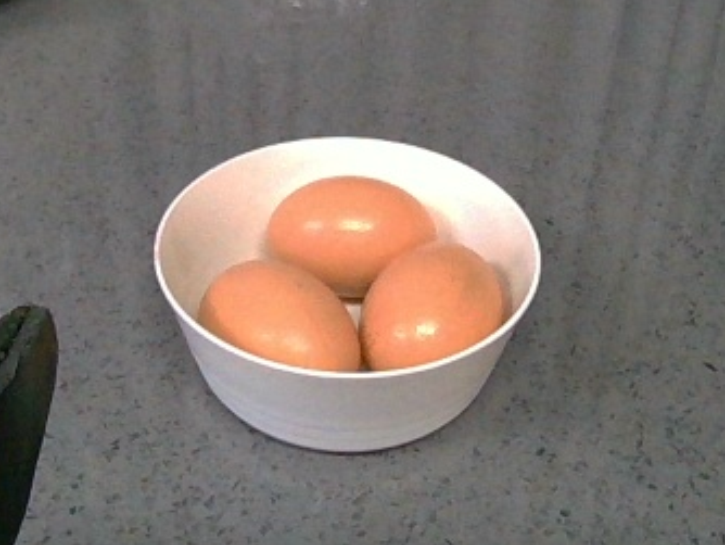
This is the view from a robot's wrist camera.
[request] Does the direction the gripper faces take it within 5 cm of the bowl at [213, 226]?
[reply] Nope.
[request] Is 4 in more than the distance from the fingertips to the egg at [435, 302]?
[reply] Nope.
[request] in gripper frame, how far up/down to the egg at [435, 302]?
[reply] It's 92 mm down.
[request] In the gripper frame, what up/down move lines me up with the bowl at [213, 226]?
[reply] Go 101 mm down.
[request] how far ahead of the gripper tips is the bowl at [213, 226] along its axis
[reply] 165 mm ahead.
